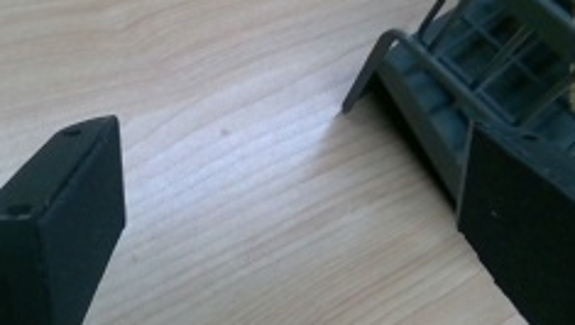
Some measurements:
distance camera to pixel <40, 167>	7.7 cm.
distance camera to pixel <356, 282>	21.3 cm.
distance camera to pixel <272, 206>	21.8 cm.
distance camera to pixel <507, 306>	22.5 cm.
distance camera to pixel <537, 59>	23.6 cm.
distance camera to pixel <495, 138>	9.2 cm.
